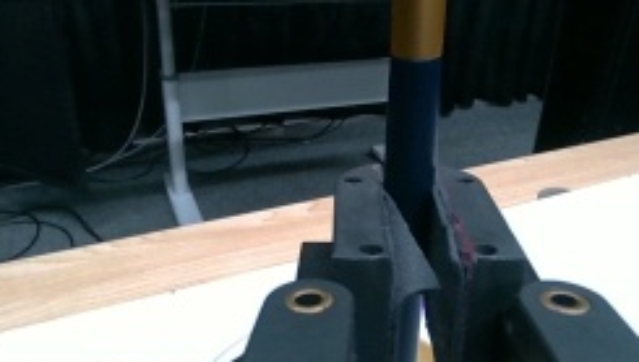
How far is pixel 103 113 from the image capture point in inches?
68.59

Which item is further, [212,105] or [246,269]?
[212,105]

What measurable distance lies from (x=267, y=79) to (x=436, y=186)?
64.11 inches

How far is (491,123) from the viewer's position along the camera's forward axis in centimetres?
238.7

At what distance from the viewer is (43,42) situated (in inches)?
53.18

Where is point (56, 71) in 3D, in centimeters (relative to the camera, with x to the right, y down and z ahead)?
(-62.1, -25.9, 137.2)

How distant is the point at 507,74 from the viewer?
245.3 centimetres

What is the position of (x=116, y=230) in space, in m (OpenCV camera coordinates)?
(-0.576, 0.142, 1.639)

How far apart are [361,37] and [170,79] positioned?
2.074 feet

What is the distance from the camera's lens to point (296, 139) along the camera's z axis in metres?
2.17

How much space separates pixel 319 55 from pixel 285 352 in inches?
70.04

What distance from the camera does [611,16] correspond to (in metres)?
1.35

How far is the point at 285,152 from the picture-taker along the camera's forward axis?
2077 millimetres

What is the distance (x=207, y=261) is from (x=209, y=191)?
4.699ft

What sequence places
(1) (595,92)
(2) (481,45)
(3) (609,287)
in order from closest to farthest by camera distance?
(3) (609,287)
(1) (595,92)
(2) (481,45)

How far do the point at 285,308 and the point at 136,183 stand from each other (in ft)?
6.22

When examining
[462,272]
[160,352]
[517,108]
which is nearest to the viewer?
[462,272]

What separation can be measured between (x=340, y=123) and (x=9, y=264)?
196.1 cm

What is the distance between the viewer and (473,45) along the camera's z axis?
2.30 metres

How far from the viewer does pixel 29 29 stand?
53.05 inches

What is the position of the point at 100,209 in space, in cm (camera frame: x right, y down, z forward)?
(-65.6, 8.7, 173.5)

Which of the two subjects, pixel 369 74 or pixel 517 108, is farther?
pixel 517 108

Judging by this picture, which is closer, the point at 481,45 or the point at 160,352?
the point at 160,352
